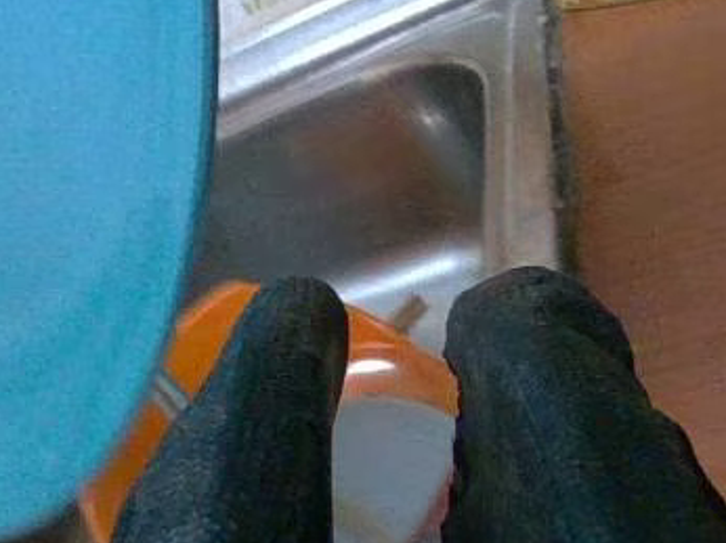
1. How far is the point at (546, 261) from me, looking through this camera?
About 28.3 centimeters
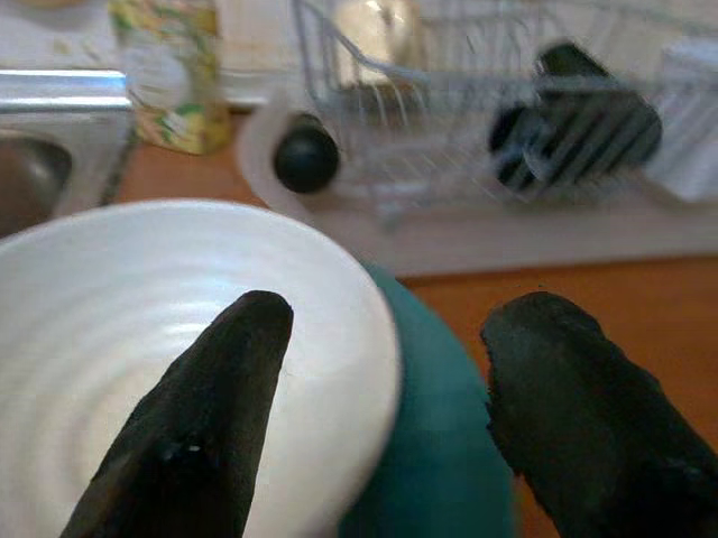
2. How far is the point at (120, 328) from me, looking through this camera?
About 20.0 centimeters
